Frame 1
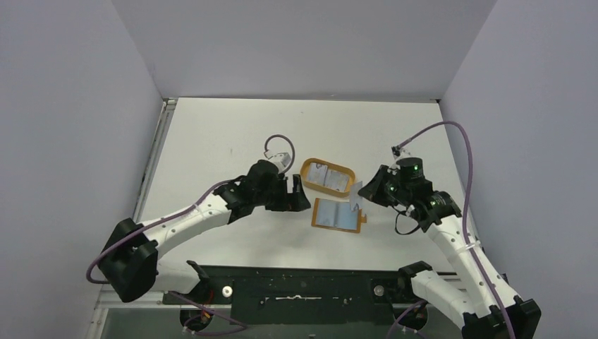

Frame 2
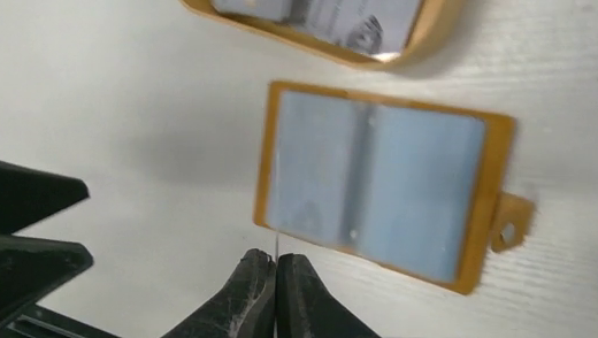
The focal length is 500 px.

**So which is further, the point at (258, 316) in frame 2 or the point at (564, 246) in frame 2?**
point at (564, 246) in frame 2

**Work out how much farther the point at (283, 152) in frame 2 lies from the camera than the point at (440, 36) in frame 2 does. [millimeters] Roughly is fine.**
74

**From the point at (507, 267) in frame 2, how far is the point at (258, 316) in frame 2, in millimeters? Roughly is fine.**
226

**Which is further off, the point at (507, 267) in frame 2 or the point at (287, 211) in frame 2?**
point at (287, 211) in frame 2

